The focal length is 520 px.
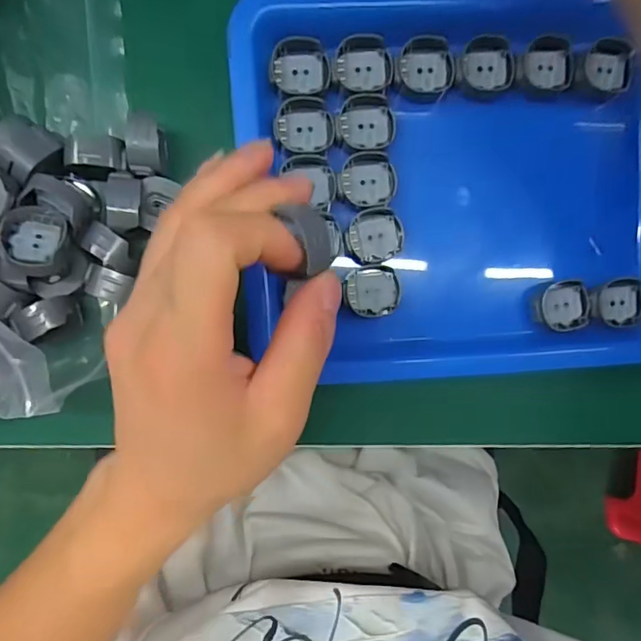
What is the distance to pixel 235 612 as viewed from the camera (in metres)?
0.242

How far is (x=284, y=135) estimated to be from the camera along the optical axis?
0.260m

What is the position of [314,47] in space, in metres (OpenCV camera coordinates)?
(-0.002, -0.126, 0.256)

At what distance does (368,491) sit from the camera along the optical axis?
1.165 ft

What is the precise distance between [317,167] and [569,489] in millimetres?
1009

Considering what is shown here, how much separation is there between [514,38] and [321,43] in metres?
0.093

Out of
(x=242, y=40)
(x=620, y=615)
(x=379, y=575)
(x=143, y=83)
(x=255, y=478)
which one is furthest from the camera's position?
(x=620, y=615)

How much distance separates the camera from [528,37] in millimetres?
258

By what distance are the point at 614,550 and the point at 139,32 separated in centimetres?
112.4

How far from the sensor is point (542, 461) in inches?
41.19

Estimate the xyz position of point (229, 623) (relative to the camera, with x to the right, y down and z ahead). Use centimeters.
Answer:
(-4.3, 14.3, 23.7)

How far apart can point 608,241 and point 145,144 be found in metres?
0.231

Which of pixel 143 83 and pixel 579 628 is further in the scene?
pixel 579 628

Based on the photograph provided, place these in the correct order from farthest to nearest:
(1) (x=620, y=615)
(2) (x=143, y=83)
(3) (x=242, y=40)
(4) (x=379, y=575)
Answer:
1. (1) (x=620, y=615)
2. (4) (x=379, y=575)
3. (2) (x=143, y=83)
4. (3) (x=242, y=40)

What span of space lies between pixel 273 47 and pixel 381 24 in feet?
0.166

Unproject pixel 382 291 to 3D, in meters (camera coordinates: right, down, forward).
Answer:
(0.031, -0.014, 0.264)

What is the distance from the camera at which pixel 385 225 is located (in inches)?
10.35

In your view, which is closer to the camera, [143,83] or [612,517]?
[143,83]

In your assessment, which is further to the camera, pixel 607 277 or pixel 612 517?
pixel 612 517

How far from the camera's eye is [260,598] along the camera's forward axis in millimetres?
247

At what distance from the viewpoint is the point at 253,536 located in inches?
12.82

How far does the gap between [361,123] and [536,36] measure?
0.093 m

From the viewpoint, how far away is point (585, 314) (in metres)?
0.266
